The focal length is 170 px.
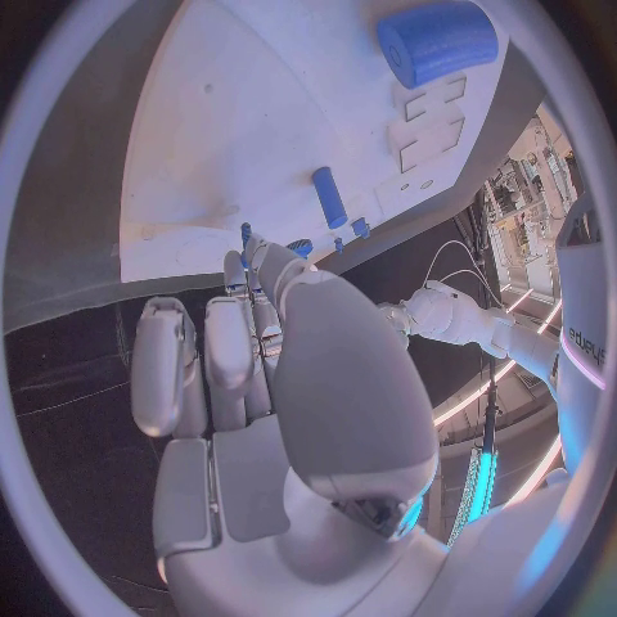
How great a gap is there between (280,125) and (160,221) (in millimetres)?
106

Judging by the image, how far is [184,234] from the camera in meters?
0.134

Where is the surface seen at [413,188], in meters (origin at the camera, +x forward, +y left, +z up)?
(0.205, -0.166, 0.144)

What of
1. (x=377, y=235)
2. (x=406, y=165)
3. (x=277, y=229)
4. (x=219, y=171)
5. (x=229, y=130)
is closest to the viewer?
(x=229, y=130)

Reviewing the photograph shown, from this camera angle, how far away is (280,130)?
87mm

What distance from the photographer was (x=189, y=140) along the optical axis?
0.066 meters

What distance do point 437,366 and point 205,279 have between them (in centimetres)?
124.7

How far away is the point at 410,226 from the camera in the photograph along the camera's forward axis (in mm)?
449

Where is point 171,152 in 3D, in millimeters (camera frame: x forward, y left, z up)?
(65, 72, 69)

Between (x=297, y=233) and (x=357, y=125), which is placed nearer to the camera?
(x=357, y=125)

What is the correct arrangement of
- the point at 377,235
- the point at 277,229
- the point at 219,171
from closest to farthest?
1. the point at 219,171
2. the point at 277,229
3. the point at 377,235

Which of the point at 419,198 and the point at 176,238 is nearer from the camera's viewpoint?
the point at 176,238

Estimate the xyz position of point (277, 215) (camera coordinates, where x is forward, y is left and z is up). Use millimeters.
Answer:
(177, 28, 81)

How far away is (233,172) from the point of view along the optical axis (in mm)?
102

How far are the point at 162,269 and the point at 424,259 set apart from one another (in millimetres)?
830

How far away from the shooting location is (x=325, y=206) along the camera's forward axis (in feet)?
0.392

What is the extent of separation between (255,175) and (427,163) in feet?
0.664

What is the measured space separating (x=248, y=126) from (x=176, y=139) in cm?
4.1

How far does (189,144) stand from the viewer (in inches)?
2.66

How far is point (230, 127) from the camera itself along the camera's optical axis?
0.072 meters

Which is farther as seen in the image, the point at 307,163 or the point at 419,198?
the point at 419,198

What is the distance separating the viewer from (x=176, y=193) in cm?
9.1

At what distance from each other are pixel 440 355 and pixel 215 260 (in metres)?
1.223
